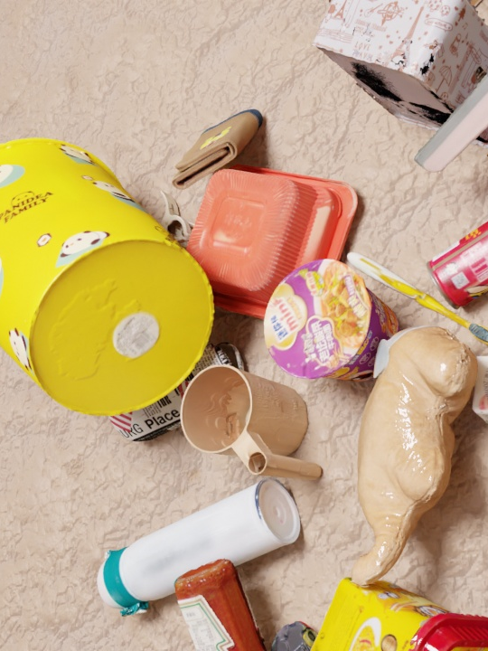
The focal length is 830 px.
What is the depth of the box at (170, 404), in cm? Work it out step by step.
Edge pixels: (122, 436), (240, 351)
Physical span ≈ 15.4 cm
Span in the image = √((240 - 122)² + (436 - 351)²) = 145 px
Depth = focal length × physical span / span in the image = 830 × 15.4 / 145 = 88.2 cm
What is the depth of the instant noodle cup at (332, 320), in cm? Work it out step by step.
Edge pixels: (263, 319), (398, 320)
Physical span ≈ 12.8 cm
Span in the image = √((398 - 263)² + (320 - 319)²) = 135 px
Depth = focal length × physical span / span in the image = 830 × 12.8 / 135 = 78.7 cm
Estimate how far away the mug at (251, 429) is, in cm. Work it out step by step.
Edge pixels: (180, 417), (322, 468)
Physical span ≈ 14.6 cm
Span in the image = √((322 - 180)² + (468 - 417)²) = 151 px
Depth = focal length × physical span / span in the image = 830 × 14.6 / 151 = 80.3 cm
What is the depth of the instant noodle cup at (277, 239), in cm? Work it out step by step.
Edge pixels: (188, 241), (347, 241)
Physical span ≈ 16.7 cm
Span in the image = 347 - 188 = 159 px
Depth = focal length × physical span / span in the image = 830 × 16.7 / 159 = 87.2 cm
